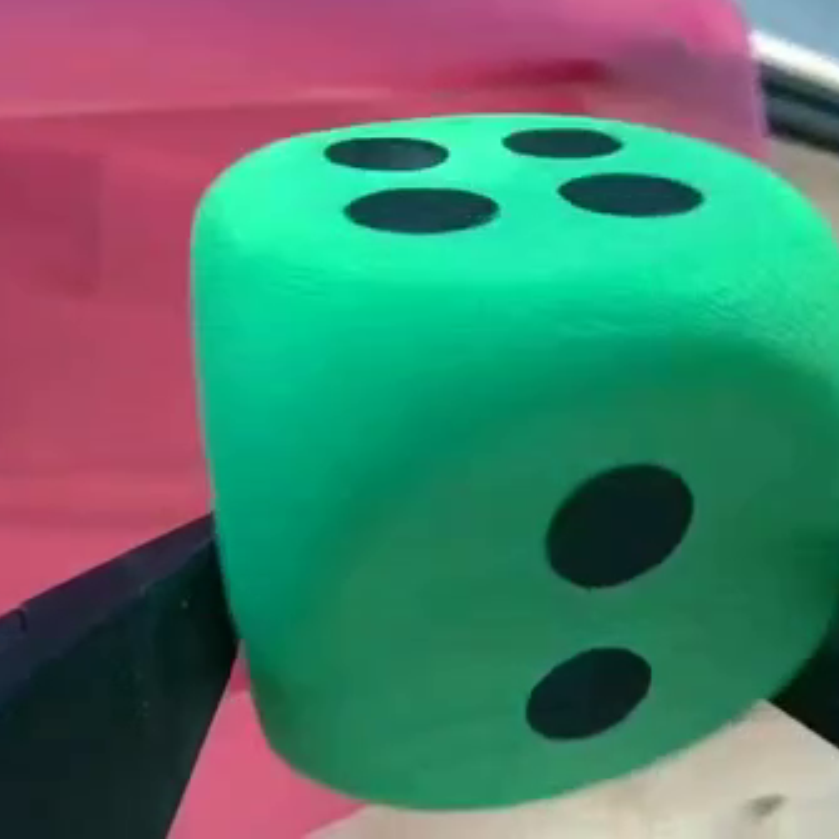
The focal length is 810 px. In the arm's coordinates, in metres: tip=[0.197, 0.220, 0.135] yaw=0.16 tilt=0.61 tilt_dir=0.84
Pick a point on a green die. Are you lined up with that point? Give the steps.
Green die: at (547, 427)
Where the gripper would land if it went straight down: (552, 537)
Gap right in the picture: about -0.021 m
Gap up in the picture: about 0.016 m
Picture right, in the arm's axes = (cos(yaw), sin(yaw)) = (cos(0.16), sin(0.16)) = (0.987, 0.159)
Picture up, in the arm's axes = (-sin(yaw), cos(yaw)) = (-0.159, 0.987)
Move = gap right * picture right + gap up * picture up = -0.021 * (0.987, 0.159) + 0.016 * (-0.159, 0.987) = (-0.023, 0.012) m
Target = tip + move = (0.197, 0.220) + (-0.023, 0.012) = (0.174, 0.232) m
Distance to move = sqrt((-0.023)^2 + 0.012^2) = 0.026 m
Lined up (within 0.02 m)? 0.026 >= 0.02, so no
